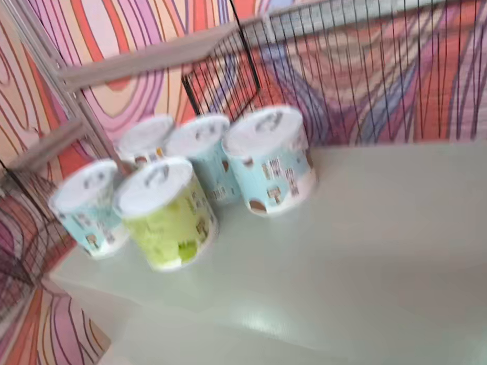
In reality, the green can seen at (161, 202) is 7 cm wide.
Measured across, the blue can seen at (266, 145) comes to 7 cm.
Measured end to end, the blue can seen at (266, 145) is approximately 9 cm.
